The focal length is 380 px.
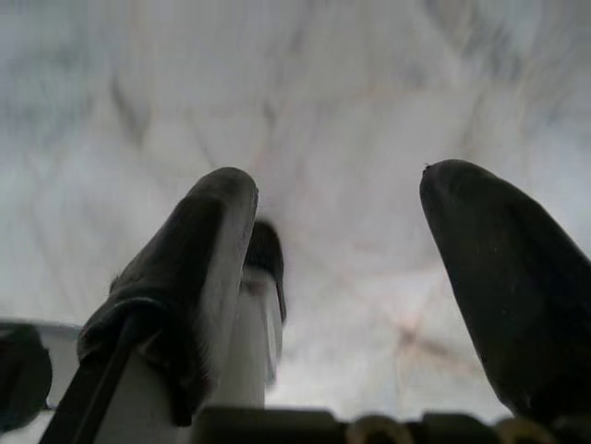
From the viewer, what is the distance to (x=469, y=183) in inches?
3.33

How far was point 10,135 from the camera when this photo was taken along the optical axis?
0.59 m

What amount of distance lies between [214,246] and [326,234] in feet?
1.86

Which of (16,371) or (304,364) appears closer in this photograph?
(16,371)

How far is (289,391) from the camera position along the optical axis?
658 millimetres

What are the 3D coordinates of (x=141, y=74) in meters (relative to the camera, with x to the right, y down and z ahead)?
(-0.247, -0.230, 0.598)

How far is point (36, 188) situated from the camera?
615 mm

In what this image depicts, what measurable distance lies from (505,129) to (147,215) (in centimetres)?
62.0

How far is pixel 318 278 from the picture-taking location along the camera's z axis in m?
0.64

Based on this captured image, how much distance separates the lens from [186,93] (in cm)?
60.1

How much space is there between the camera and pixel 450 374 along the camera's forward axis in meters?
0.66

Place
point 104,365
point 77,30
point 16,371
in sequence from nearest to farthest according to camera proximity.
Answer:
point 104,365 < point 16,371 < point 77,30

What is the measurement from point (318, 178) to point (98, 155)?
14.36 inches

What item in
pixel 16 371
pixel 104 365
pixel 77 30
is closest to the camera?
pixel 104 365

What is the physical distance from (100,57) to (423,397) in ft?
2.62

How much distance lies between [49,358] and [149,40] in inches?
19.10

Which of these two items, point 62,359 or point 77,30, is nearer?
point 62,359

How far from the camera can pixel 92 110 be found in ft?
1.99

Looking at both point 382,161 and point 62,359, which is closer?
point 62,359

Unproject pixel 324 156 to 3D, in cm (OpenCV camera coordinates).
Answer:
(4.8, -10.0, 61.6)

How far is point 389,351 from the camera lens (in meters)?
0.65

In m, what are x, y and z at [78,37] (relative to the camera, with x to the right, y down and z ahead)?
(-0.339, -0.281, 0.581)

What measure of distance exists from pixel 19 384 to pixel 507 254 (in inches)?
14.14
